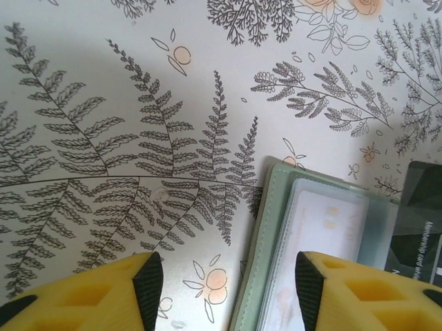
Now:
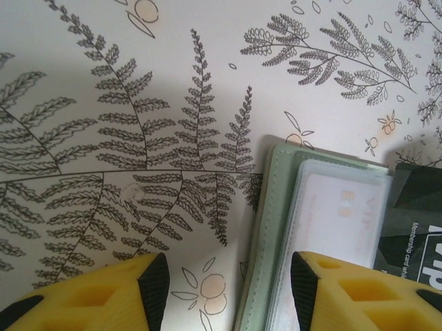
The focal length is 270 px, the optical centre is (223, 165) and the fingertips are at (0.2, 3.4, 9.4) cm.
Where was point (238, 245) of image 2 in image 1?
[239, 245]
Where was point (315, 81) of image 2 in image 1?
[309, 114]
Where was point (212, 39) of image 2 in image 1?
[229, 78]
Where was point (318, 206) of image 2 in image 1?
[307, 218]
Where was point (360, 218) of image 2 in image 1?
[343, 231]
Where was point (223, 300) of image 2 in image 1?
[224, 292]
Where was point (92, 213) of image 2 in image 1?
[128, 208]
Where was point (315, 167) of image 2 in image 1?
[305, 185]
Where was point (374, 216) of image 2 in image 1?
[355, 230]
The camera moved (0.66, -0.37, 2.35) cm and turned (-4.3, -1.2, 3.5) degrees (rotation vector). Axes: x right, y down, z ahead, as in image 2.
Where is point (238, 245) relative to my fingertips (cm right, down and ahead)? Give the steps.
In image 1: (239, 245)
Lens distortion: small
With the camera's turn undone = (239, 245) rotated by (4.3, 1.2, -3.5) degrees = (248, 222)
Parallax in y = 222 - 245 = -23 px
Pixels from centre = 222 - 165 = 57 px
Depth = (focal length * move down - pixels from centre * move ahead) / parallax = (270 * (-0.37) - 57 * 2.35) / (-23) = (-99.9 - 133.95) / (-23) = -233.85 / (-23) = 10.2 cm
Right of the camera = (x - centre x) * depth / focal length = (238 - 223) * 10.2 / 270 = 0.6 cm
Down from the camera = (y - centre y) * depth / focal length = (245 - 165) * 10.2 / 270 = 3.0 cm
From the fingertips = (right, down, depth) - fingertips = (0.6, 3.0, 10.2) - (0.2, 3.4, 9.4) = (0.4, -0.4, 0.8) cm
Would the fingertips close on that exact spot? maybe
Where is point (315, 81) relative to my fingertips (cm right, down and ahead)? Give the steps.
In image 1: (309, 114)
Lens distortion: small
With the camera's turn undone = (309, 114) rotated by (4.3, 1.2, -3.5) degrees = (313, 87)
Parallax in y = 87 - 81 = 6 px, too small to triangulate
Estimated depth: about 11.7 cm
Right of the camera = (x - centre x) * depth / focal length = (315 - 223) * 11.7 / 270 = 4.0 cm
Down from the camera = (y - centre y) * depth / focal length = (81 - 165) * 11.7 / 270 = -3.6 cm
From the fingertips = (right, down, depth) - fingertips = (4.0, -3.6, 11.7) - (0.2, 3.4, 9.4) = (3.8, -7.0, 2.3) cm
Would the fingertips close on that exact spot? no
